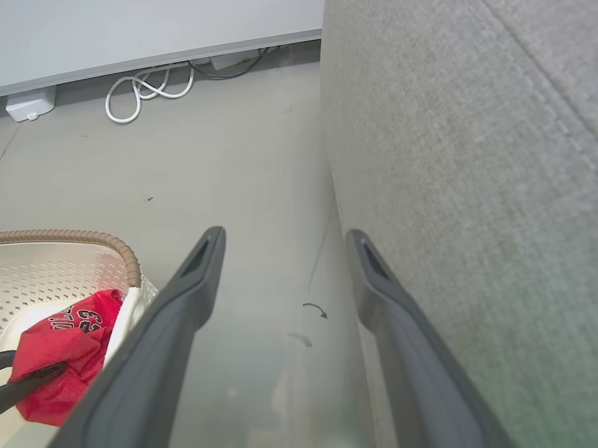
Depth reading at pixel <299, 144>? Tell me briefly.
That's 21.1 inches.
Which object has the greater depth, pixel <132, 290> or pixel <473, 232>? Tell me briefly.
That's pixel <132, 290>.
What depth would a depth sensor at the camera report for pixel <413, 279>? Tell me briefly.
5.1 inches.
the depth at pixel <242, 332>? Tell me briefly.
Estimated at 14.8 inches.
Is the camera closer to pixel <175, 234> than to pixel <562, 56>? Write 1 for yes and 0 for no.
0
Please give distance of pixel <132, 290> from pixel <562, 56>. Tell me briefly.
About 11.2 inches apart.
